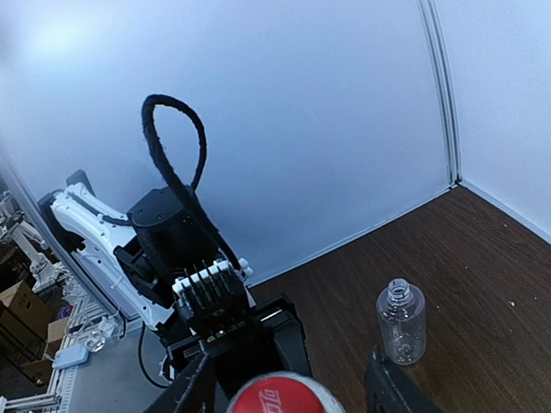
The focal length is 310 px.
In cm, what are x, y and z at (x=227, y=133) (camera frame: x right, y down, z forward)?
(-9.5, -14.6, 60.0)

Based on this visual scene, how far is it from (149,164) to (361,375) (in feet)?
1.820

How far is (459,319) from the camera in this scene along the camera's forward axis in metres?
0.440

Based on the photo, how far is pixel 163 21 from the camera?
1.563ft

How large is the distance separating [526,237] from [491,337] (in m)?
0.258

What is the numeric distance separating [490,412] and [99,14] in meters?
0.924

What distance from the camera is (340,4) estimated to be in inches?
20.88

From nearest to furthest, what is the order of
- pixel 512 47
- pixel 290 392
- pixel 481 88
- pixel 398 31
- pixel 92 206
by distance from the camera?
pixel 290 392 < pixel 92 206 < pixel 512 47 < pixel 481 88 < pixel 398 31

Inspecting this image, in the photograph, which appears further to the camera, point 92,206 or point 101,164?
point 101,164

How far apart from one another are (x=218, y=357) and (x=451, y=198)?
28.20 inches

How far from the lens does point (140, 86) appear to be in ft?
1.706

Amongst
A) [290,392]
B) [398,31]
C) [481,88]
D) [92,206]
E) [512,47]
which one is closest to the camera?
[290,392]

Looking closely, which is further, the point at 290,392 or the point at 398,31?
the point at 398,31

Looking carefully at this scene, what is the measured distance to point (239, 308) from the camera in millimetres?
169

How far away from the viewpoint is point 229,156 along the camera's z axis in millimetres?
620

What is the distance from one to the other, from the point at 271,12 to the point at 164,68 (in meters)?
0.231

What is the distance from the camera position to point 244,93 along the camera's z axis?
0.575 meters

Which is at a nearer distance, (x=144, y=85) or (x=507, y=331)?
(x=507, y=331)

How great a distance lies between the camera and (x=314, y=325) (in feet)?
1.835

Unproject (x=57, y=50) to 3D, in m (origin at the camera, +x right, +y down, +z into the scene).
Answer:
(-0.427, -0.302, 0.442)

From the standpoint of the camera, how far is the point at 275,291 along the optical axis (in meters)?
0.677

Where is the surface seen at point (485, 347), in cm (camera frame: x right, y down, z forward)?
(33.4, 22.7, 37.7)

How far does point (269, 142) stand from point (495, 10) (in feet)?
1.785
